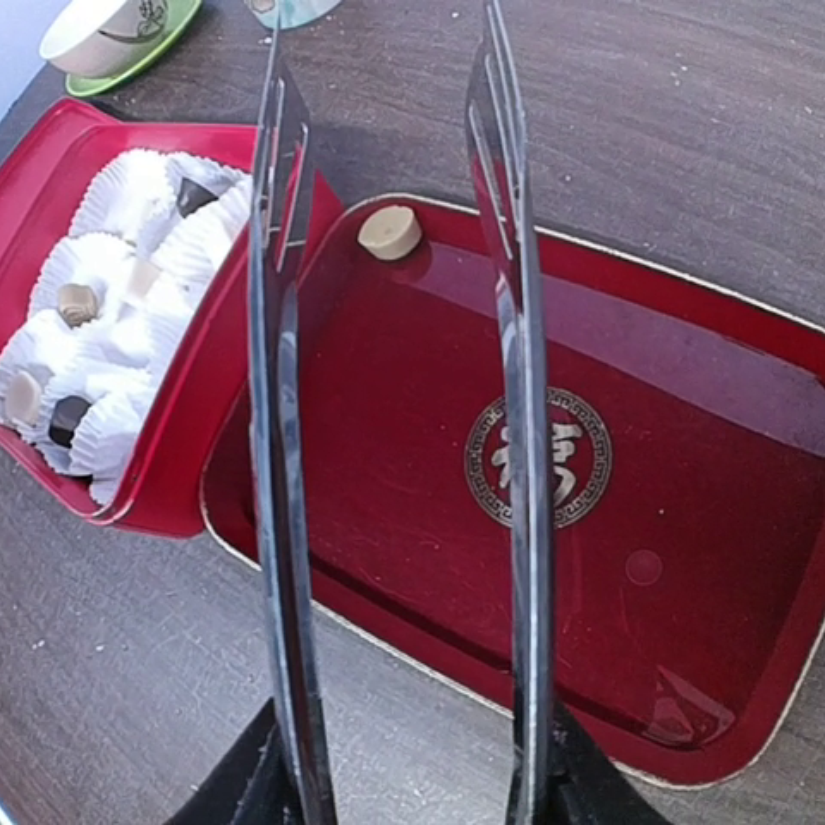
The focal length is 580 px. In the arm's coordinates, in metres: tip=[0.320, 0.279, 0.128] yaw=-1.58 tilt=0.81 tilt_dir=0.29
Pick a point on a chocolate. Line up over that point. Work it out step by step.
Chocolate: pixel (73, 408)
Spot straight below the gripper: (508, 663)
Offset right in the picture ≈ -0.206 m
Offset up in the picture ≈ 0.114 m
Picture right, in the arm's axes = (cos(yaw), sin(yaw)) = (cos(-1.58), sin(-1.58)) = (-0.009, -1.000)
Picture up, in the arm's axes = (-sin(yaw), cos(yaw)) = (1.000, -0.009)
Move = offset right · picture right + offset up · picture up = -0.206 · (-0.009, -1.000) + 0.114 · (1.000, -0.009) = (0.116, 0.205) m
Goal = tip + move = (0.320, 0.279) + (0.116, 0.205) = (0.436, 0.484) m
Length of the move = √(0.116² + 0.205²) = 0.236 m
Lined up to begin with (within 0.02 m)? 0.236 ≥ 0.02, so no
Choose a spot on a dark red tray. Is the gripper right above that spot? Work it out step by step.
Dark red tray: pixel (717, 430)
Spot straight below the gripper: (508, 663)
Offset right in the picture ≈ 0.084 m
Offset up in the picture ≈ 0.078 m
Picture right, in the arm's axes = (cos(yaw), sin(yaw)) = (cos(-1.58), sin(-1.58)) = (-0.009, -1.000)
Picture up, in the arm's axes = (-sin(yaw), cos(yaw)) = (1.000, -0.009)
Move = offset right · picture right + offset up · picture up = 0.084 · (-0.009, -1.000) + 0.078 · (1.000, -0.009) = (0.077, -0.085) m
Goal = tip + move = (0.320, 0.279) + (0.077, -0.085) = (0.397, 0.194) m
Length of the move = √(0.077² + (-0.085)²) = 0.115 m
Lined up (within 0.02 m)? 0.115 ≥ 0.02, so no
